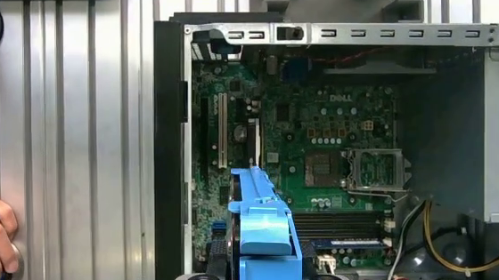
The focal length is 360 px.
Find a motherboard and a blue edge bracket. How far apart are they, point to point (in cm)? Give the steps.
Motherboard: pixel (322, 138), depth ≈ 41.4 cm
Blue edge bracket: pixel (270, 251), depth ≈ 11.9 cm
Offset across the image ≈ 9.3 cm
Depth offset = 41.4 - 11.9 = 29.5 cm
Straight-line distance = sqrt(offset across the image^2 + depth offset^2) = sqrt(9.3^2 + 29.5^2) = 30.9 cm
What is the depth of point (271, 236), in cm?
12.1
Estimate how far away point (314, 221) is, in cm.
41.0
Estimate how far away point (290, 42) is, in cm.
26.0
